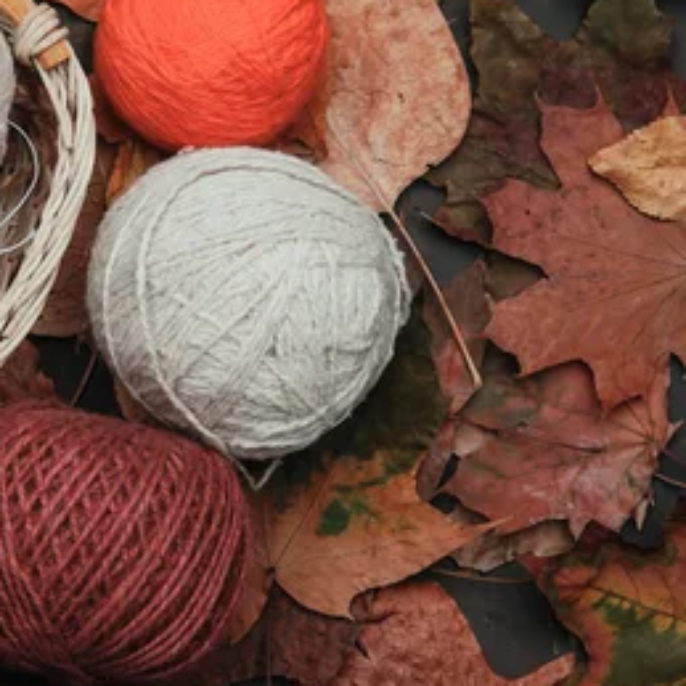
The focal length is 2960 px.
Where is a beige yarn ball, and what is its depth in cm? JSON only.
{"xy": [245, 297], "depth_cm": 83.7}
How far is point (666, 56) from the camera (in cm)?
91.1
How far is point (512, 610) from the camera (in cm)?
89.3
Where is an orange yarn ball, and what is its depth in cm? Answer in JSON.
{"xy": [210, 41], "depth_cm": 86.4}
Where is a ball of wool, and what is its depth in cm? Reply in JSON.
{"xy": [80, 546], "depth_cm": 81.0}
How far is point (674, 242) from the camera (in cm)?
88.8
